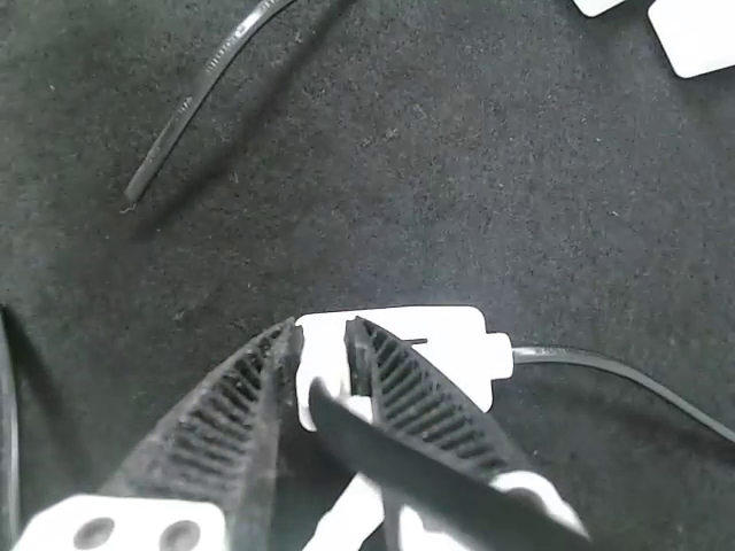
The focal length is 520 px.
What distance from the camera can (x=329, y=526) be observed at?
136 mm

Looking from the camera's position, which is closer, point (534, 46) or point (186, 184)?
point (186, 184)

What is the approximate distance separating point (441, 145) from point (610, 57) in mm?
67

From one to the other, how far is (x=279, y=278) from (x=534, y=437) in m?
0.09

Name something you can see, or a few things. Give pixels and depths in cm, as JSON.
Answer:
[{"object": "white plug", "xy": [442, 346], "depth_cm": 13.3}]

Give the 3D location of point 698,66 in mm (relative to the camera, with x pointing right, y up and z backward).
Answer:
(110, 66, -170)

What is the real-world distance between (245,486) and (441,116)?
12.2 centimetres

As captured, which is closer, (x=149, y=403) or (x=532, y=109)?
(x=149, y=403)

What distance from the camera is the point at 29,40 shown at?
153 mm

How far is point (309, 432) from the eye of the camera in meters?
0.14

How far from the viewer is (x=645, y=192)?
0.17 meters

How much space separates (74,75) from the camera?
6.02 inches

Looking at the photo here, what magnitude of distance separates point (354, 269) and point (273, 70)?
6.6 cm

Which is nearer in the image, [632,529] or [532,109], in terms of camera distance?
[632,529]

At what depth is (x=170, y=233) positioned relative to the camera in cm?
14.7

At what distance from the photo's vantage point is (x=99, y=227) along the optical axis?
0.15m

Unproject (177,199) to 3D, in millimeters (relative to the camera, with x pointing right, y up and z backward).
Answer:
(-52, 20, -149)

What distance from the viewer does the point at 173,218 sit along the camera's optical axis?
14.8 centimetres
